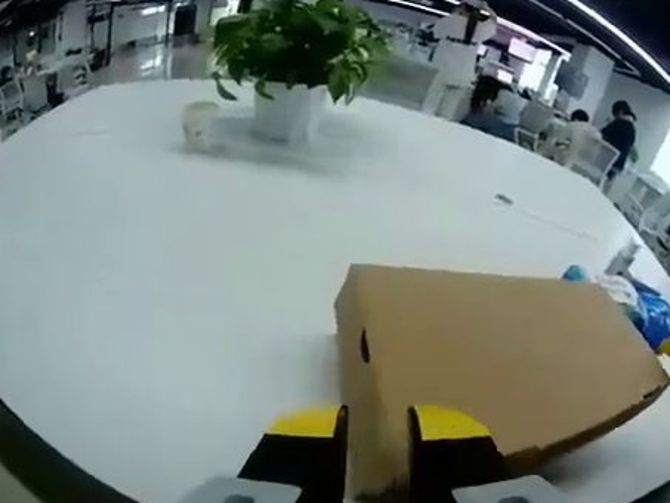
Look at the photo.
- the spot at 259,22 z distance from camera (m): 0.41
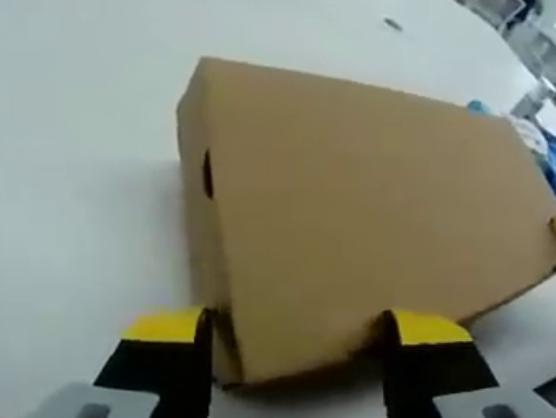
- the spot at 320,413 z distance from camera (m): 0.18
